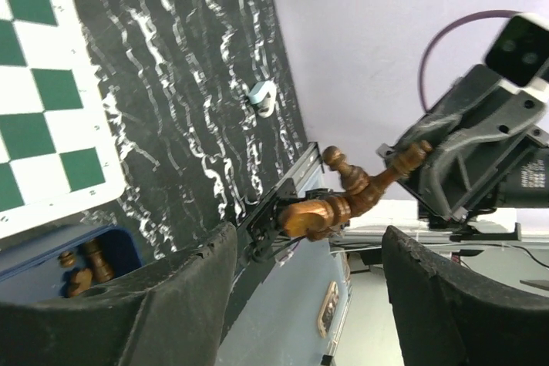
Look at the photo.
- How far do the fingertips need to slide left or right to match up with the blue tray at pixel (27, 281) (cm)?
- 23.2 centimetres left
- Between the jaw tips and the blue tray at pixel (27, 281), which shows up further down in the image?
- The blue tray at pixel (27, 281)
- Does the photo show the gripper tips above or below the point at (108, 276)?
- Above
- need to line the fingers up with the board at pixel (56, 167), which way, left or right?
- Left
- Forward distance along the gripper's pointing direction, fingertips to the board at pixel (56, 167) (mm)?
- 122 millimetres
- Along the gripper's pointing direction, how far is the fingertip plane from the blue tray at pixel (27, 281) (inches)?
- 1.2 inches
